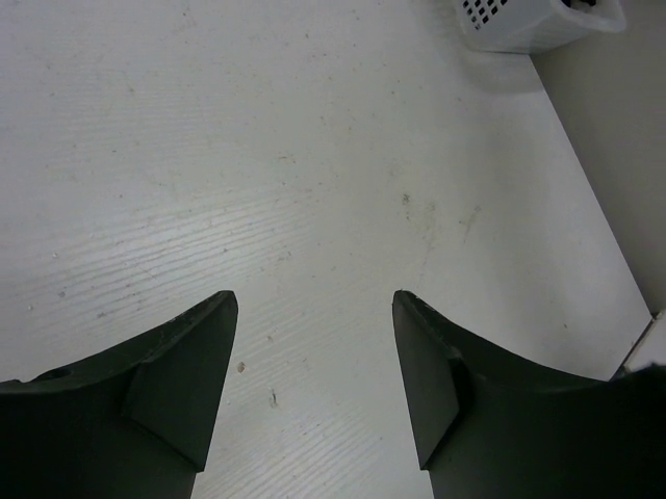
Less than 30 centimeters from the camera: is that where the point at (x=614, y=158) is?

Nope

In three-dimensional space, how far apart are the point at (x=285, y=466) and the point at (x=619, y=37)?

67.1 centimeters

Need depth of the point at (x=285, y=466) from the camera.

23.1 centimeters

What's farther from the viewpoint: the point at (x=71, y=285) or the point at (x=264, y=364)?

The point at (x=264, y=364)

How far from the camera would you say the point at (x=474, y=160) is?

42.6 centimeters

